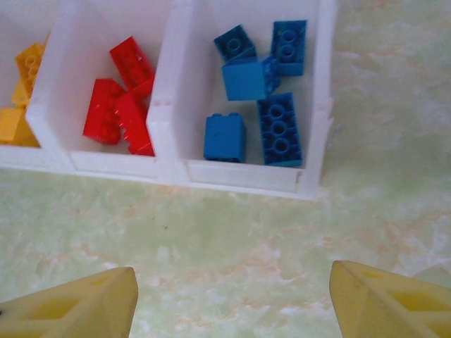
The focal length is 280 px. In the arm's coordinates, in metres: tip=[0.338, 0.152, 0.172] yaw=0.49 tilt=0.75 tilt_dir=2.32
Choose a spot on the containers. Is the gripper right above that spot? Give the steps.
Containers: at (239, 174)
Spot straight below the gripper: (275, 258)
Error right in the image ≈ -0.019 m
Error up in the image ≈ 0.067 m
Image right, in the arm's axes = (cos(yaw), sin(yaw)) = (cos(0.49), sin(0.49)) = (0.882, 0.471)
Image up, in the arm's axes = (-sin(yaw), cos(yaw)) = (-0.471, 0.882)
Move = error right * image right + error up * image up = -0.019 * (0.882, 0.471) + 0.067 * (-0.471, 0.882) = (-0.048, 0.050) m
Goal = tip + move = (0.338, 0.152) + (-0.048, 0.050) = (0.290, 0.202) m
Distance to move = sqrt((-0.048)^2 + 0.050^2) = 0.069 m
Lined up (within 0.02 m)? 0.069 >= 0.02, so no
